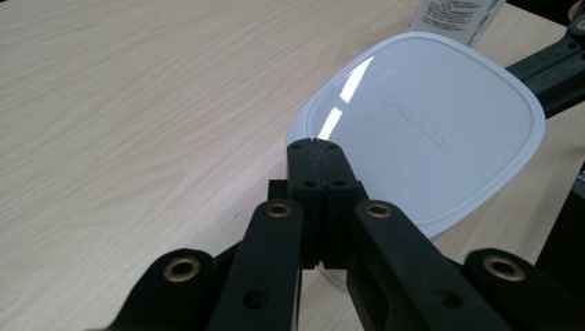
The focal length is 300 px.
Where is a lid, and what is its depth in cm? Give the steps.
Location: (431, 117)
Edges: (342, 70), (506, 179)
Apparent size = √((506 − 342)² + (179 − 70)²) = 197 px
True size ≈ 6.6 cm
Distance from the camera = focal length × true size / apparent size = 300 × 6.6 / 197 = 10.1 cm
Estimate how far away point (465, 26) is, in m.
0.284
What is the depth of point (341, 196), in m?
0.081
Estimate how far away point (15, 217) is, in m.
0.216
